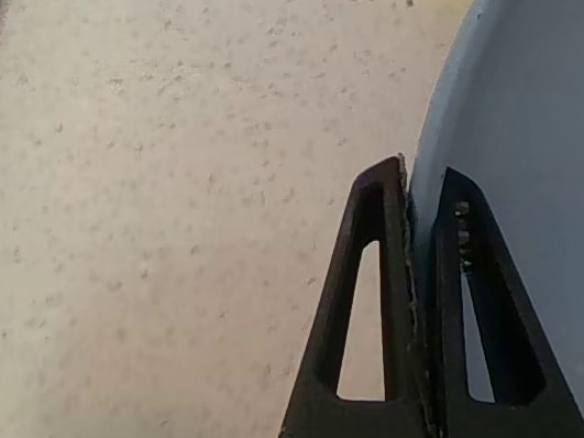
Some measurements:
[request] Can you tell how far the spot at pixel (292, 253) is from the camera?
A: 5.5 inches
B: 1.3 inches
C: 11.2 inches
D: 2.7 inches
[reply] C
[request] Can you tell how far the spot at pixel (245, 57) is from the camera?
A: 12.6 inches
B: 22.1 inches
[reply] A
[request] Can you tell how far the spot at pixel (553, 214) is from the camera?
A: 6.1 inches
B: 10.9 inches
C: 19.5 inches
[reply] A
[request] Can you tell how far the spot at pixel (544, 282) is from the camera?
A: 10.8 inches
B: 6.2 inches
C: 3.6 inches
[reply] B
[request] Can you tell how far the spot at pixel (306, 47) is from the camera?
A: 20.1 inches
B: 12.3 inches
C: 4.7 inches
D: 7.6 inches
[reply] B
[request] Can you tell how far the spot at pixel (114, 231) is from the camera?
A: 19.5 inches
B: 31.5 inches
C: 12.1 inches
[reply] C
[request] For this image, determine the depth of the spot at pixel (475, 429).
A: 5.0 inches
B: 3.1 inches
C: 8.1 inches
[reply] B
